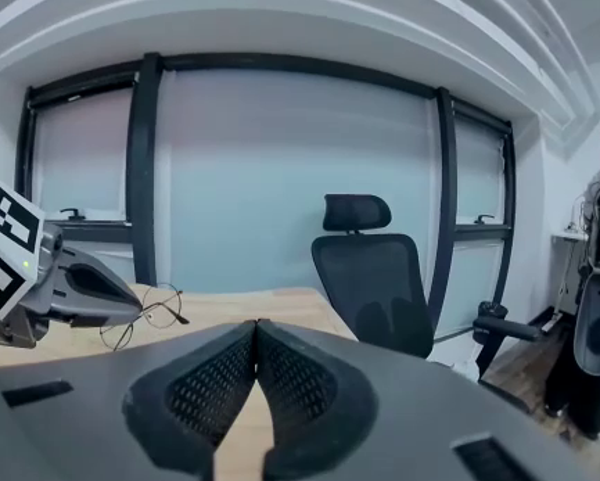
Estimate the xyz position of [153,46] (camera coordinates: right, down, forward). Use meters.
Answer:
(-0.618, -0.858, 0.546)

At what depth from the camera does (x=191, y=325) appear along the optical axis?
441mm

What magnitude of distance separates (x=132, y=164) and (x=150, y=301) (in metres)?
0.612

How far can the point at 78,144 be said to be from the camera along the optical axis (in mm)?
639

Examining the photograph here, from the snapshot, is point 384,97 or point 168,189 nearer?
point 168,189

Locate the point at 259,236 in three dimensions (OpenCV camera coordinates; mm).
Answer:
(-189, -18, 980)

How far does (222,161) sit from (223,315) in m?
0.684

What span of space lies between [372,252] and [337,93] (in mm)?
806

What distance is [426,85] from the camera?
100.1 centimetres

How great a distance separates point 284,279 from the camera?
105.3cm

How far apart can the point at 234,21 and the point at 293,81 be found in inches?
15.92

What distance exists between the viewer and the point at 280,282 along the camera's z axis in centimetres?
105.1

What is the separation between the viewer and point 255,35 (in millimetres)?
622

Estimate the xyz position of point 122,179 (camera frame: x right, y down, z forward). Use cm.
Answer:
(-84.3, -27.9, 75.4)

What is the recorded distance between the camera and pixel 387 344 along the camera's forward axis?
0.746 m

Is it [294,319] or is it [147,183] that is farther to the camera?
[147,183]

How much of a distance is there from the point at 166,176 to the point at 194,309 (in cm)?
66.6

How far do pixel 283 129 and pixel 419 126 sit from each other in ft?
2.719

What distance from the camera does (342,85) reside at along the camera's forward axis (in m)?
0.933

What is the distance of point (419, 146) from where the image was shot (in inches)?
43.64

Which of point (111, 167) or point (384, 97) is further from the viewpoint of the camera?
point (384, 97)
